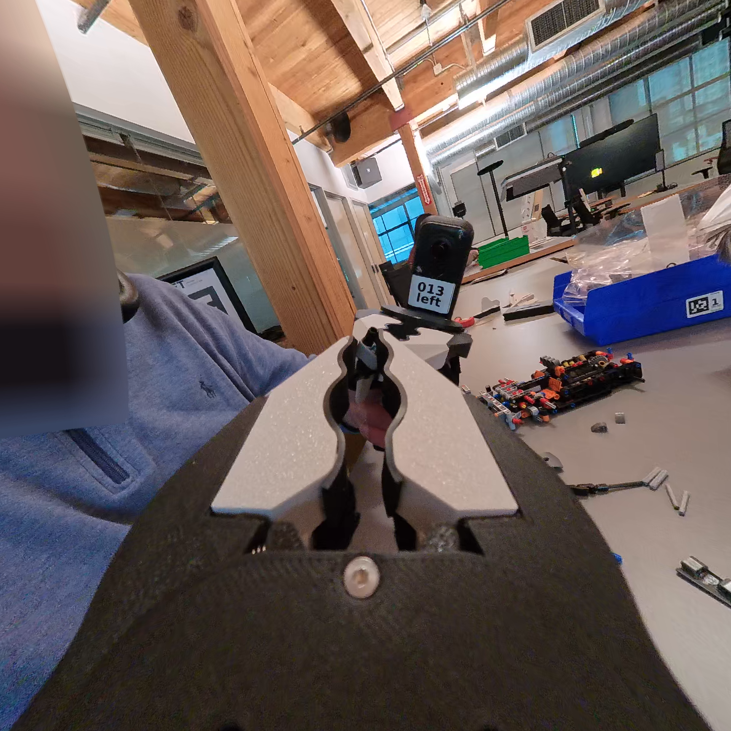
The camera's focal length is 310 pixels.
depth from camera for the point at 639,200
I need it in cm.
about 355.8cm
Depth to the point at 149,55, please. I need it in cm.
about 226.1cm
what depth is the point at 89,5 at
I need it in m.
about 1.947m
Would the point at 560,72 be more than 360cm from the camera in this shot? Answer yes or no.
yes
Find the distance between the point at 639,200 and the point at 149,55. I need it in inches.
about 195.3in
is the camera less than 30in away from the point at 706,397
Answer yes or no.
yes
